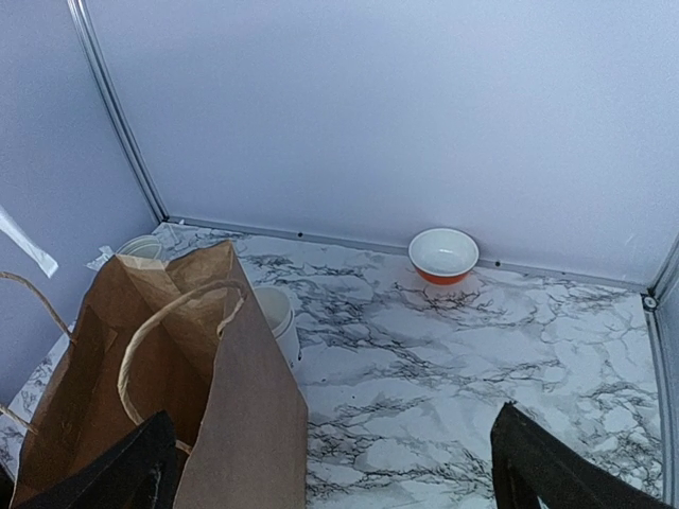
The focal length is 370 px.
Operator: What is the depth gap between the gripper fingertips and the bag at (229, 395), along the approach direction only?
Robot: Roughly 8.1 centimeters
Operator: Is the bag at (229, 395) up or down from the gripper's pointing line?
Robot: Down
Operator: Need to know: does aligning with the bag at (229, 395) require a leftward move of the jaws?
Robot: Yep
